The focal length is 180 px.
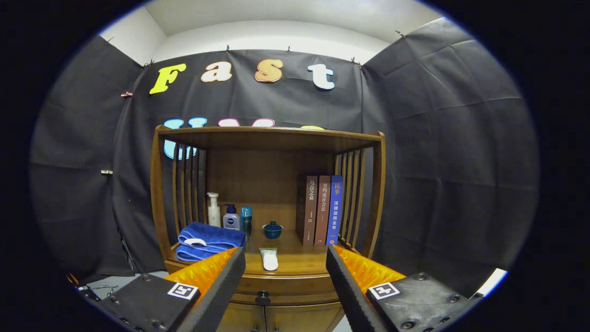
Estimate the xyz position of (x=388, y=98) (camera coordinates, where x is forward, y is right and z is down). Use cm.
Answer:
(99.6, 63.1, -53.1)

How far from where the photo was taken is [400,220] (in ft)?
2.719

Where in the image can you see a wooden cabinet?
[266, 138]

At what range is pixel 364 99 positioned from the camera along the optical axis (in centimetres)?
111.3

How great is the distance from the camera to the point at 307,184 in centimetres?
54.1

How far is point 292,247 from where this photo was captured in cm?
51.3

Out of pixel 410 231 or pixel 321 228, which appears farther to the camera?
pixel 410 231

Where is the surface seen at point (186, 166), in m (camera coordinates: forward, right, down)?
(0.519, -0.366, -0.003)

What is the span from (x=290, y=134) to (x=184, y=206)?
40.4 centimetres

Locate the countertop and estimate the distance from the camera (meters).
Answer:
(296,265), 0.389 meters

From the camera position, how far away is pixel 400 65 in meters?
0.833

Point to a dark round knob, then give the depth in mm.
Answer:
(262, 299), 322 mm

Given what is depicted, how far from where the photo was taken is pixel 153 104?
0.914 metres

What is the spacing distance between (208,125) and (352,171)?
0.888m

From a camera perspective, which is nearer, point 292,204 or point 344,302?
point 344,302

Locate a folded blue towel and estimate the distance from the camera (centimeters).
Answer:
[207,241], 38.7 centimeters

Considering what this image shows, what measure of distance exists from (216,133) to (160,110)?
101.9 cm

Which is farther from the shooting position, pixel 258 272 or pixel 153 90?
pixel 153 90

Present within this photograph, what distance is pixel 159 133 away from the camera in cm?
32.8

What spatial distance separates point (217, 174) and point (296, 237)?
1.393 feet

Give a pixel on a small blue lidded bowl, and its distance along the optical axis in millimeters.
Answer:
[272,229], 572 millimeters

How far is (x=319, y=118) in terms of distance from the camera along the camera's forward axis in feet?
3.478
